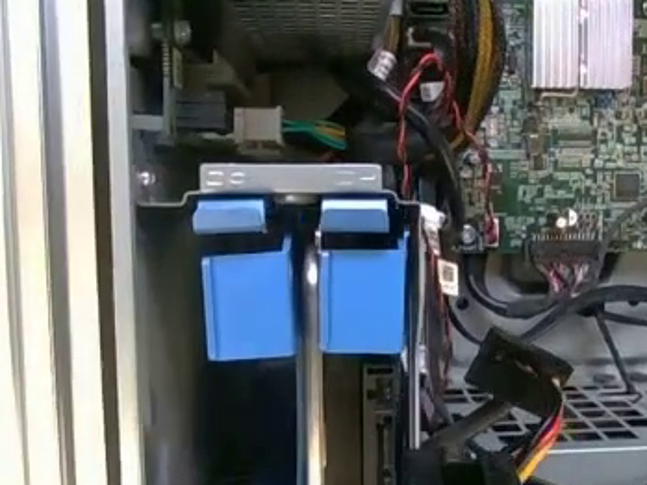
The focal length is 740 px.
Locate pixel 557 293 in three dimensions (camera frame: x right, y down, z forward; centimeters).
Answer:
(10.1, 2.2, 30.8)

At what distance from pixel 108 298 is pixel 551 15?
0.732ft

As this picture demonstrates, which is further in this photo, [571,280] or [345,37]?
[571,280]

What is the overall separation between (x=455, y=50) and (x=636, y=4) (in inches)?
4.46

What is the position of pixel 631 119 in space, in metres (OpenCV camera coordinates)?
(0.136, -0.055, 0.312)

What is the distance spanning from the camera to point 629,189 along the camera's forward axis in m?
0.31

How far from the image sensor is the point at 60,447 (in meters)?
0.35

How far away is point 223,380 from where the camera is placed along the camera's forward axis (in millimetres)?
309

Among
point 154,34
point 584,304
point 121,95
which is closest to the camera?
point 121,95

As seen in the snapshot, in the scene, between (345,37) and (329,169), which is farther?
(345,37)

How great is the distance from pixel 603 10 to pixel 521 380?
189 millimetres

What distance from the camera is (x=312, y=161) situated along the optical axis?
0.25 meters

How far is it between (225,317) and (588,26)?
8.36 inches

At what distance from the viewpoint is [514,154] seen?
313 millimetres

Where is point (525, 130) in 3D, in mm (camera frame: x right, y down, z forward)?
(88, -49, 312)

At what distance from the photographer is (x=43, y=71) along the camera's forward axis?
0.34 m

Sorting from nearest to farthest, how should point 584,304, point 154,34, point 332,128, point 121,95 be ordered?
point 121,95, point 154,34, point 332,128, point 584,304

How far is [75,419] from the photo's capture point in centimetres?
35.1

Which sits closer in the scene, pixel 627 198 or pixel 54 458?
pixel 627 198

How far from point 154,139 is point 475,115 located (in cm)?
12.0

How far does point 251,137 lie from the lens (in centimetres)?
23.6

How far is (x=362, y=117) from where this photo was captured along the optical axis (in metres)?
0.31
